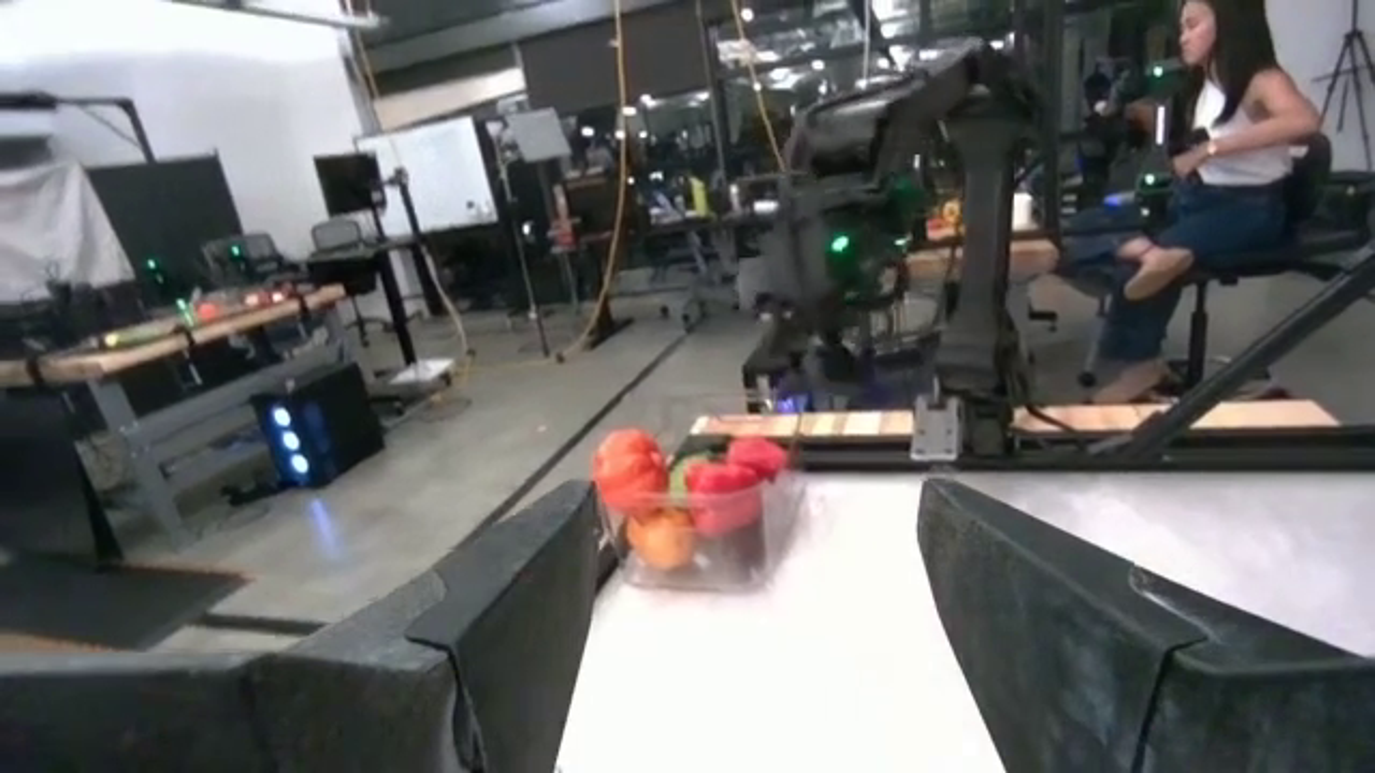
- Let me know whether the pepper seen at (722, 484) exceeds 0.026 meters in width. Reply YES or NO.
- YES.
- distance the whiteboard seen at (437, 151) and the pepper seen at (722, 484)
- 4.51 meters.
